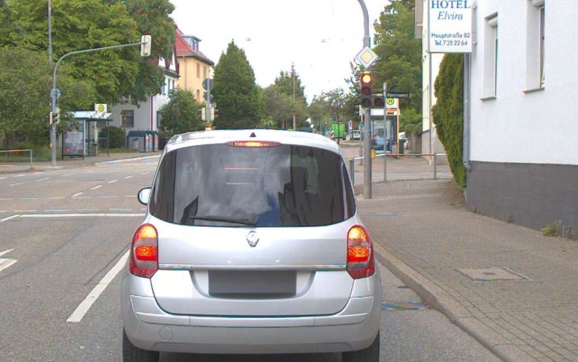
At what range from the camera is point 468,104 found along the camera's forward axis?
1703 cm

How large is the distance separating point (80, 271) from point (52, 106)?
3781 centimetres

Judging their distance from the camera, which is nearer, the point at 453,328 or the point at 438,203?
the point at 453,328

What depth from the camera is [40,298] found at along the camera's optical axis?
27.6ft

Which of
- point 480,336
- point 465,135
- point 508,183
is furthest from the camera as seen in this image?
point 465,135

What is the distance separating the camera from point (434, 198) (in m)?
21.0

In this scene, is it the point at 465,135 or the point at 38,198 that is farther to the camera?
the point at 38,198

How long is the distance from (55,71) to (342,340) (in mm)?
50001

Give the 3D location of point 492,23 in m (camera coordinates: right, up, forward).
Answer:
(3.74, 2.75, 16.24)

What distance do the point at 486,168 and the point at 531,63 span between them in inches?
108

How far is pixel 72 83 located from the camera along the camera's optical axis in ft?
163

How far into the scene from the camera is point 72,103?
50.7 meters

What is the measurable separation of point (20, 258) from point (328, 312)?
721 centimetres

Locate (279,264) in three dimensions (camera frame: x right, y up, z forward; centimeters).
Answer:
(-6, -47, 528)

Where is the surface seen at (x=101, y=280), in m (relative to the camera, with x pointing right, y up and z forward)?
(-2.04, -1.02, 9.60)

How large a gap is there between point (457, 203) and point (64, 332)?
511 inches

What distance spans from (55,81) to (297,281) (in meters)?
43.1

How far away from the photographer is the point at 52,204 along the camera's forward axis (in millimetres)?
21007

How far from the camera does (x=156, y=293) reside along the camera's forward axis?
17.1 ft

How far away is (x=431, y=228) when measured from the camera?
14100 millimetres

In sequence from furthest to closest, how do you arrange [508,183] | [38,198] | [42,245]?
[38,198] > [508,183] > [42,245]

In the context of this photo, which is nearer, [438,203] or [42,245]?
[42,245]

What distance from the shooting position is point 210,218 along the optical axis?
17.5ft
